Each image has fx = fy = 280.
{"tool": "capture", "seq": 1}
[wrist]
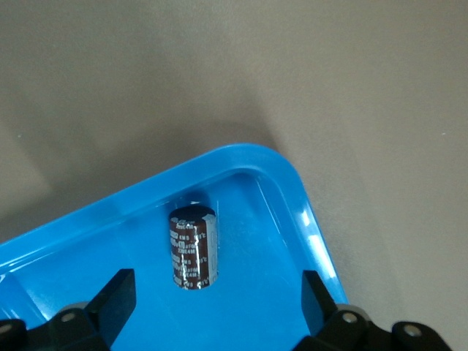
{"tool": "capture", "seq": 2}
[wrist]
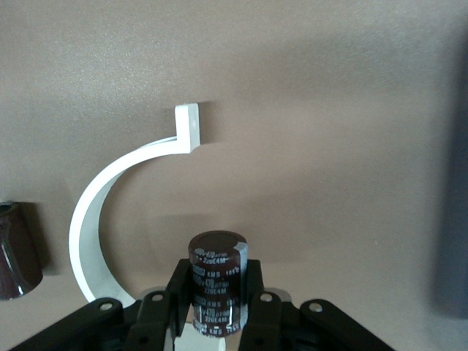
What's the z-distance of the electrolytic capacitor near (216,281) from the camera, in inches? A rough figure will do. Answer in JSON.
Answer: {"result_in": 5}
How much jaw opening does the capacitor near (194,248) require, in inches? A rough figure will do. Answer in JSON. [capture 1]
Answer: {"result_in": 1}
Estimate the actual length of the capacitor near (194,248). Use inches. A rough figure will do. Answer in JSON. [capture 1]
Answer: {"result_in": 2}
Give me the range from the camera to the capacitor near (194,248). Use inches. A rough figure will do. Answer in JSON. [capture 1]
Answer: {"result_in": 7}
